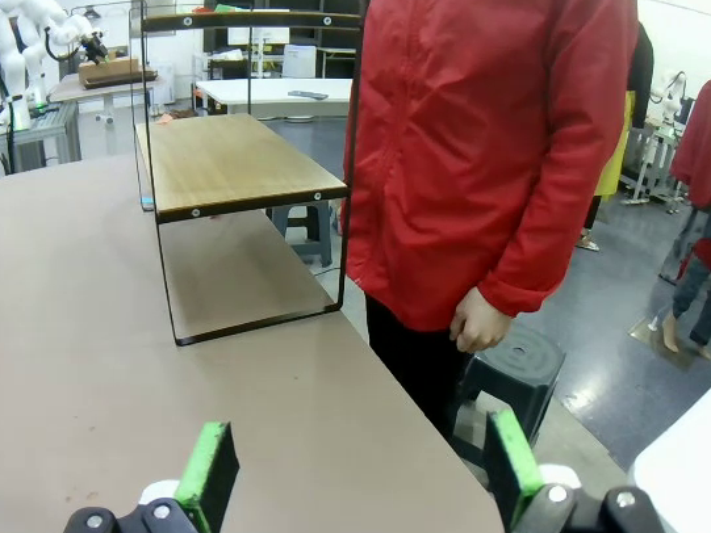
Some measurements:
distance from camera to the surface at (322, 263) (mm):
2446
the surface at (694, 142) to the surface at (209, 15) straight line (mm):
1988
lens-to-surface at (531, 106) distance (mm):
526
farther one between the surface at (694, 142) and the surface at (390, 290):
surface at (694, 142)
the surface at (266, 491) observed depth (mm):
351
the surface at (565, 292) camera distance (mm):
2179
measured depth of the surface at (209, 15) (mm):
348
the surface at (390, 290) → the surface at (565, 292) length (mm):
1747
